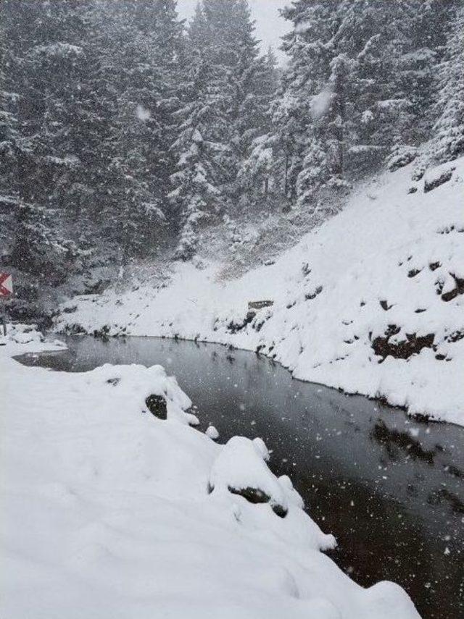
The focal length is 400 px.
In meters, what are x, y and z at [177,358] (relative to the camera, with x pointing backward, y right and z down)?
(-18.81, -2.56, 2.27)

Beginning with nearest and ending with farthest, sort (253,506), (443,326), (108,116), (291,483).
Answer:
(253,506) < (291,483) < (443,326) < (108,116)

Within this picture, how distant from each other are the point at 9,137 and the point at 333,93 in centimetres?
1957

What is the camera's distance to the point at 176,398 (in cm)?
1113

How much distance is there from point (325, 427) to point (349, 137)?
2198 centimetres

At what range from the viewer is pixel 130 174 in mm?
30766

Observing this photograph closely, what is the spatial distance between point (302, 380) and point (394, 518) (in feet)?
24.7

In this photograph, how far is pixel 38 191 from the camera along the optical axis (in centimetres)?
2844

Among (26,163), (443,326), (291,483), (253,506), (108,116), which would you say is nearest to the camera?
(253,506)

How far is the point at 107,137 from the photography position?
104 feet

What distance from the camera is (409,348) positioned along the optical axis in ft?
37.2

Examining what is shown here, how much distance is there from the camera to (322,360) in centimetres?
1375

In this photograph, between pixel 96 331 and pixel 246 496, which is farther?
pixel 96 331

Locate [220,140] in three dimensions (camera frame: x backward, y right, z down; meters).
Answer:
(-34.62, -0.97, -14.62)

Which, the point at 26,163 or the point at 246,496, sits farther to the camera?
the point at 26,163

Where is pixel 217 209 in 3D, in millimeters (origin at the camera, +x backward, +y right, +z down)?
(-33125, -1166, -8250)

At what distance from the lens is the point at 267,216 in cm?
3189

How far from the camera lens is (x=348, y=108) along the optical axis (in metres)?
26.0

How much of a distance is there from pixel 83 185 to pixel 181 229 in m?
8.08

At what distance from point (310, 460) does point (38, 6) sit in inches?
1451

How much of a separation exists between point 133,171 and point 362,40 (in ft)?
58.0

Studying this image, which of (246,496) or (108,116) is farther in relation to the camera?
(108,116)

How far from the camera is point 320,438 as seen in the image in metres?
9.38
